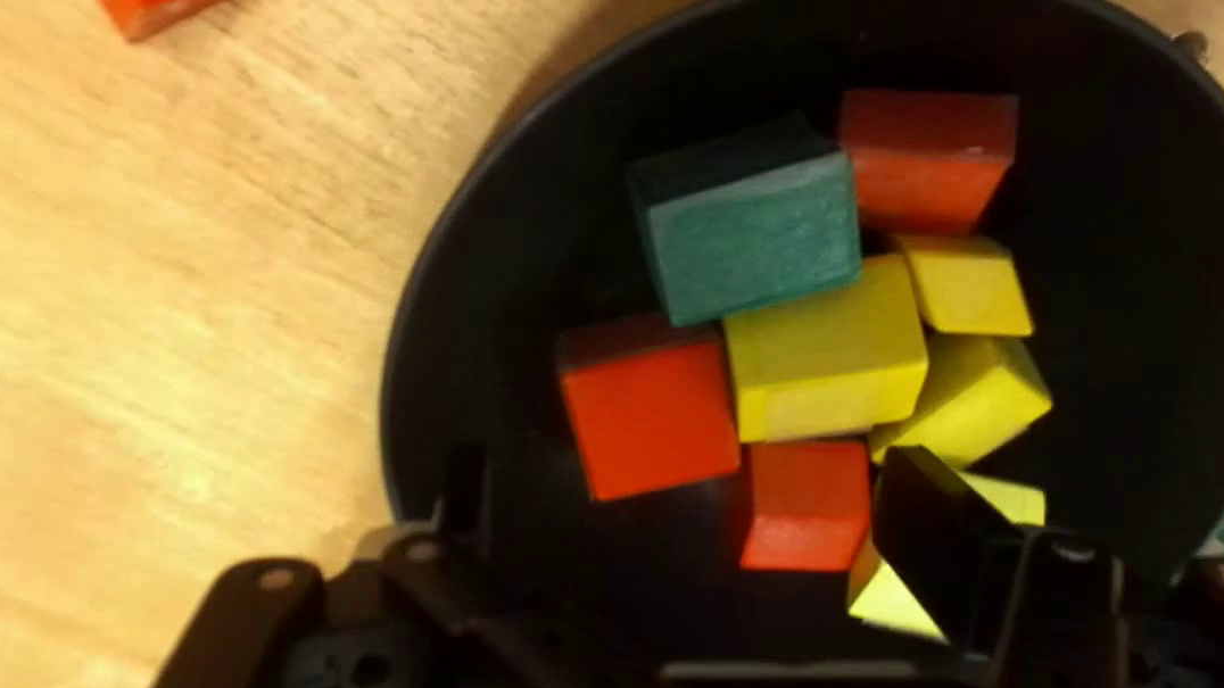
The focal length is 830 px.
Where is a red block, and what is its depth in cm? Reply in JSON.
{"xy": [653, 414], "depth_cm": 19.5}
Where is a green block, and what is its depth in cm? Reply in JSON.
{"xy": [758, 238], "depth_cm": 16.2}
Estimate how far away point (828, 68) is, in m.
0.166
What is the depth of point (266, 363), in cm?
22.4
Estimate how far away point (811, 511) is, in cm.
19.6
